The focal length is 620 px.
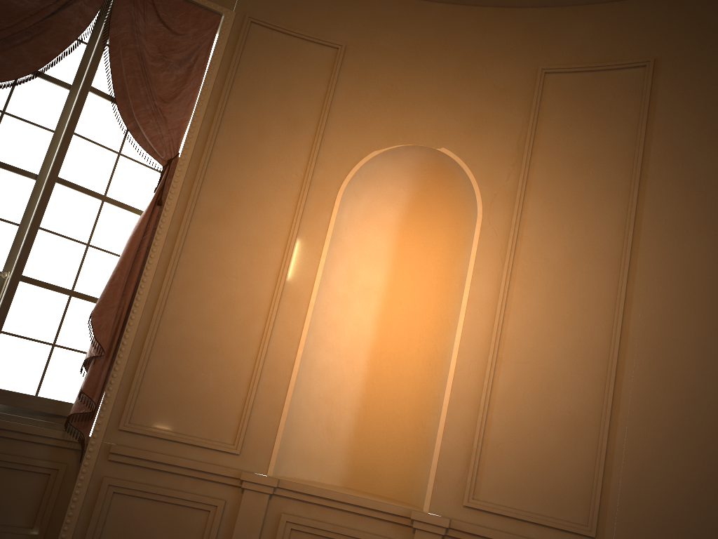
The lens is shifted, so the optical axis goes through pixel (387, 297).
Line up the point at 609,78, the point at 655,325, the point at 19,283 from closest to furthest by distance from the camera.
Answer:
the point at 655,325 → the point at 19,283 → the point at 609,78

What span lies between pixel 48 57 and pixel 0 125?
1.61 ft

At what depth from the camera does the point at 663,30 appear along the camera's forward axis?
3838 mm

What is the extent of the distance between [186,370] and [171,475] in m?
0.60

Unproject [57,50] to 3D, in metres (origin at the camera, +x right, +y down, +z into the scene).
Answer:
(-1.96, -1.47, 3.69)

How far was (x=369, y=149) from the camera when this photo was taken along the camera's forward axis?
414cm

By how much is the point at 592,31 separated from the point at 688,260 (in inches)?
67.9

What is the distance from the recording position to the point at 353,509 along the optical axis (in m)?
3.55

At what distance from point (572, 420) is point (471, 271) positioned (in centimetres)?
106

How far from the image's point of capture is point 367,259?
4.35 meters

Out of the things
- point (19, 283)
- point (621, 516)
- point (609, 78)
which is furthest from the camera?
point (609, 78)

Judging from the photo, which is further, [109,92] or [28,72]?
[109,92]

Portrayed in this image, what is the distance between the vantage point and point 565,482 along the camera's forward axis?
130 inches

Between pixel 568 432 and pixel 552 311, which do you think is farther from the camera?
pixel 552 311

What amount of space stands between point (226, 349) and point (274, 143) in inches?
54.5

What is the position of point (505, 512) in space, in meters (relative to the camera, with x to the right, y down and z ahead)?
(0.64, 1.15, 3.35)

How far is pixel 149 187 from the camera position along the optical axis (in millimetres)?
4052

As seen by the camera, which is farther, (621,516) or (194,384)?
(194,384)

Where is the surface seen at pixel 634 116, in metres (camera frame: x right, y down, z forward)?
(1.49, -1.09, 3.75)

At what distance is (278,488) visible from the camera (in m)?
3.60

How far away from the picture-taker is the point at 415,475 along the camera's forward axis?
3.86m

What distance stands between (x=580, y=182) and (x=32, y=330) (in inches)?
132

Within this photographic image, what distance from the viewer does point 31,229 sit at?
11.8 feet
